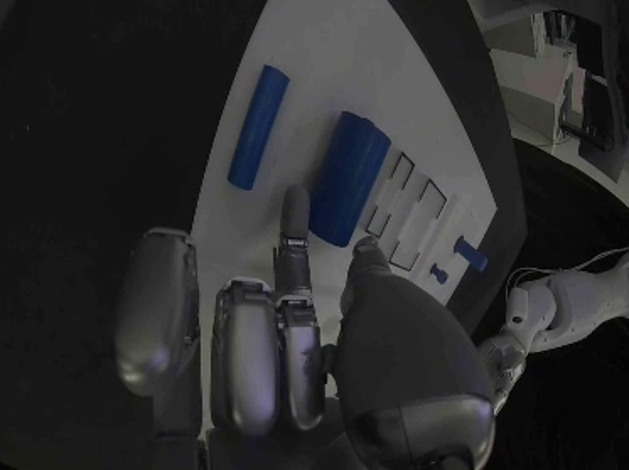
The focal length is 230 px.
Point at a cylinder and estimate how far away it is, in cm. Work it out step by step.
Pixel: (346, 176)
Opposite edges: (319, 169), (369, 189)
Apparent size = √((369 - 319)² + (189 - 169)²) = 54 px
Actual size ≈ 3.0 cm
Distance from the camera = focal length × actual size / apparent size = 230 × 3.0 / 54 = 12.8 cm
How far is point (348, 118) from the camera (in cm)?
11.5
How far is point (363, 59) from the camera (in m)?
0.118
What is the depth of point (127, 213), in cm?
9.7
